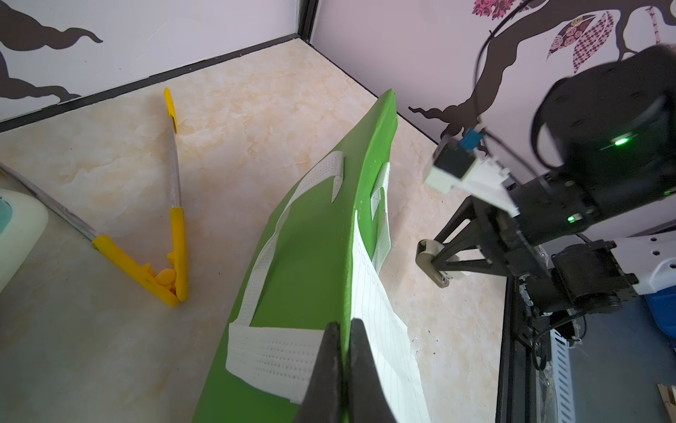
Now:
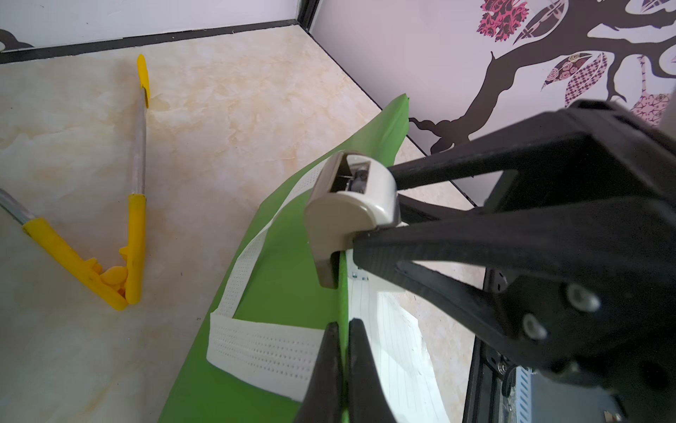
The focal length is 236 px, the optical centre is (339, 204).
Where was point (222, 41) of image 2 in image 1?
[232, 64]
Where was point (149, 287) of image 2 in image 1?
[193, 286]
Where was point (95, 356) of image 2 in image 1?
[158, 345]
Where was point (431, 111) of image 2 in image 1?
[436, 99]
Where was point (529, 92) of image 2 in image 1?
[534, 64]
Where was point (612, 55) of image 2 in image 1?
[617, 12]
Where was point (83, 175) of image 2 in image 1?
[131, 197]
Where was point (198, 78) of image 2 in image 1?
[215, 101]
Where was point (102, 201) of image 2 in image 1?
[149, 217]
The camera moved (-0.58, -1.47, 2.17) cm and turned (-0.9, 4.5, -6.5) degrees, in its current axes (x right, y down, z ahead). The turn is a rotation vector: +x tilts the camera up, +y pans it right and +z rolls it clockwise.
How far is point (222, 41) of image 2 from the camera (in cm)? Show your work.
Match in image 1: (232, 64)
Lens distortion: small, but non-square pixels can throw off triangulation
Estimated depth ≈ 46.5 cm
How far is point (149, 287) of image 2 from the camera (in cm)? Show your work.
Match in image 1: (193, 286)
Lens distortion: small
With the camera's turn undone = (193, 286) rotated by (0.9, -4.5, 6.5) degrees = (158, 267)
Shift in y = 267 − 287 = -20 px
Pixels from centre = 267 − 204 = 63 px
Depth = (focal length × move down − pixels from centre × move ahead) ÷ shift = (236 × (-1.47) − 63 × 2.17) ÷ (-20) = (-346.92 − 136.71) ÷ (-20) = -483.63 ÷ (-20) = 24.2 cm
